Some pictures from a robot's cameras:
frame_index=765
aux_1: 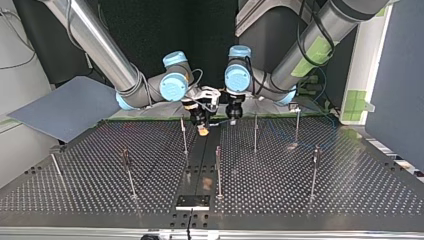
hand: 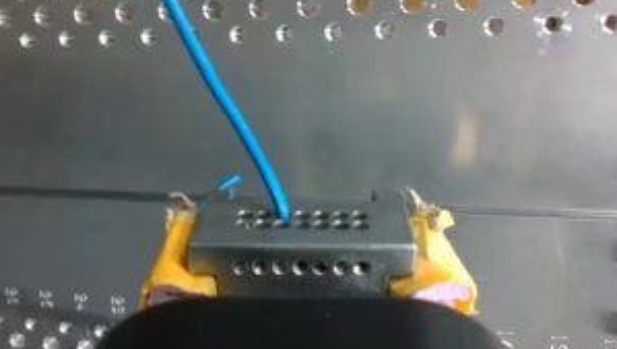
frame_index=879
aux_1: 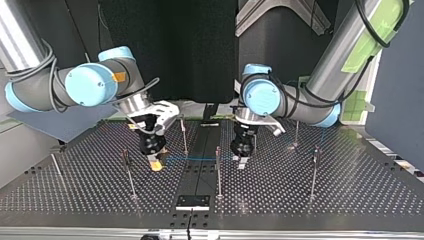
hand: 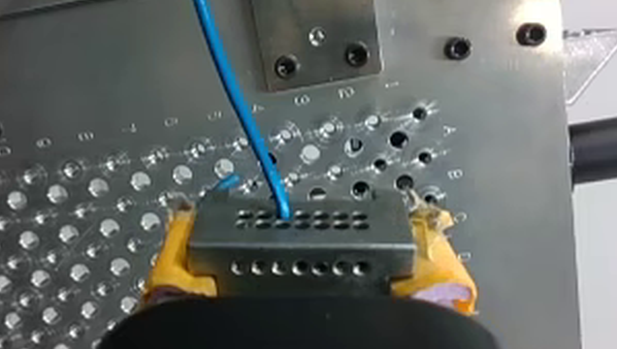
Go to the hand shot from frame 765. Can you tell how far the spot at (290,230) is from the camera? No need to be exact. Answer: 12 cm.
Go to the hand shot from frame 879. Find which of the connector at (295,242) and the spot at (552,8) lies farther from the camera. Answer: The spot at (552,8).
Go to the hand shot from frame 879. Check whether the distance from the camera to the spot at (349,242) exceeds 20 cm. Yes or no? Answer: No.
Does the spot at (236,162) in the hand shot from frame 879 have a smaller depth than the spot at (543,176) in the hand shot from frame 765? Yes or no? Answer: No.
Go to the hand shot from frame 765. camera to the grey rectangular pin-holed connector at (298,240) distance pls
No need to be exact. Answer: 12 cm.
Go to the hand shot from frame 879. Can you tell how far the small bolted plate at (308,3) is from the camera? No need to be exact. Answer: 28 cm.
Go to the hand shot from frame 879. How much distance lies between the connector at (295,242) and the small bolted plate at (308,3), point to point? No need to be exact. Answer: 18 cm.
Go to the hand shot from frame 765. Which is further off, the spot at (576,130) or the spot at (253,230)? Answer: The spot at (576,130).
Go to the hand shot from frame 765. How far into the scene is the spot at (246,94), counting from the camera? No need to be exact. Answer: 27 cm.
